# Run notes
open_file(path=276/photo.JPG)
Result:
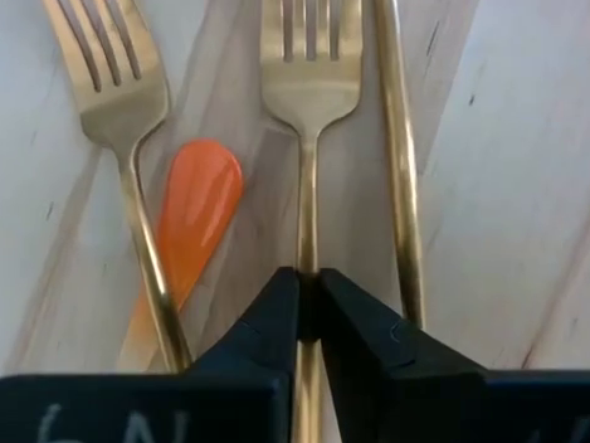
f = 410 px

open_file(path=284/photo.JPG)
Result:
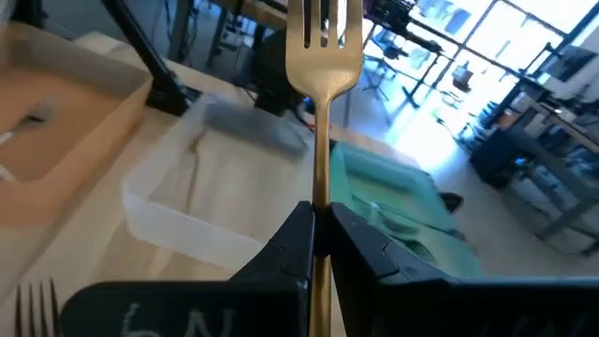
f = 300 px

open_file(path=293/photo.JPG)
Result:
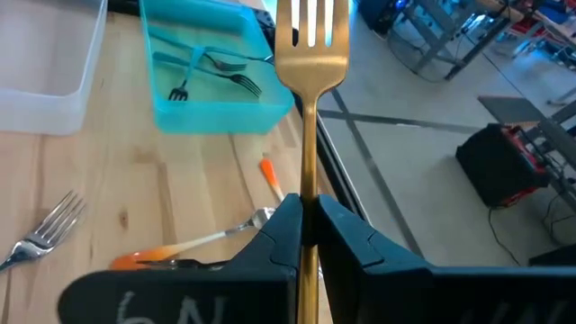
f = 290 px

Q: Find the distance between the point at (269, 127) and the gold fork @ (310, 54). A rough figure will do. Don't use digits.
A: Thirty-three centimetres.
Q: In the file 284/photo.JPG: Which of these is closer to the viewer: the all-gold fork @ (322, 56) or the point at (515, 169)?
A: The all-gold fork @ (322, 56).
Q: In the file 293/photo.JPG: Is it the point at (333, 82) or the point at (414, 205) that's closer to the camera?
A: The point at (333, 82).
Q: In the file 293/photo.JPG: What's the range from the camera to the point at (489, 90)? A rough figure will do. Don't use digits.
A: Three hundred sixty-five centimetres.
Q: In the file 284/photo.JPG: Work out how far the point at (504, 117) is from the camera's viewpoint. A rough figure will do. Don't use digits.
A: Three hundred seventy centimetres.
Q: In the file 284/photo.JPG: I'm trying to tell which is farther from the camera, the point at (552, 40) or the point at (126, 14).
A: The point at (552, 40).
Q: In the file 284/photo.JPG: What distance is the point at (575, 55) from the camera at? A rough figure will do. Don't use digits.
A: Three hundred twenty-three centimetres.
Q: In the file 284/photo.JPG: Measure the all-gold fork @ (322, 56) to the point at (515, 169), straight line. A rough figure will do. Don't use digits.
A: Three hundred seventy-seven centimetres.
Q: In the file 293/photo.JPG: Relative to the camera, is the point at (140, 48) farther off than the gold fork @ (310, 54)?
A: Yes.
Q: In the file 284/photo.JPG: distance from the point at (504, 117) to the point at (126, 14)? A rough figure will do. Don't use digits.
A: Four hundred thirty-one centimetres.
